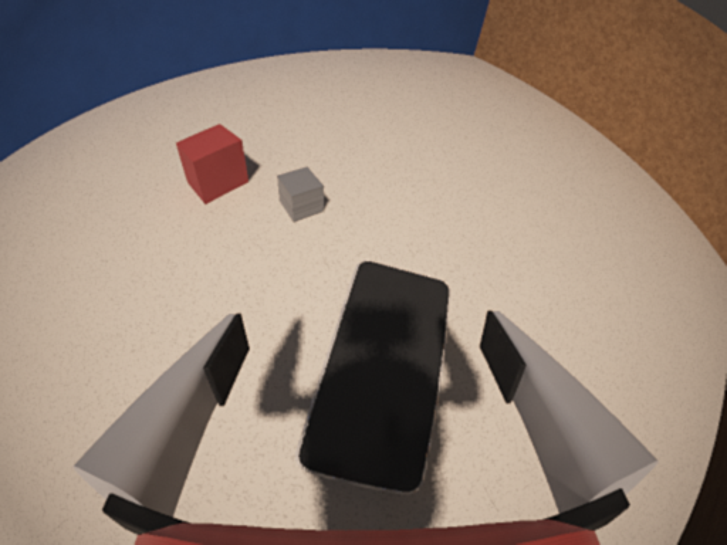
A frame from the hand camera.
The picture puts the block at (300, 193) at a depth of ten inches.
From the lens, the spot at (499, 222) is about twelve inches away.
The block at (300, 193) and the phone at (379, 382) sit about six inches from each other.
In this photo, of the spot at (315, 104) and the cube at (213, 162), the one closer to the camera is the cube at (213, 162).
Comparing the spot at (240, 135) with the spot at (396, 389), the object at greater depth is the spot at (240, 135).
The spot at (396, 389) and the cube at (213, 162) sit about nine inches from each other.
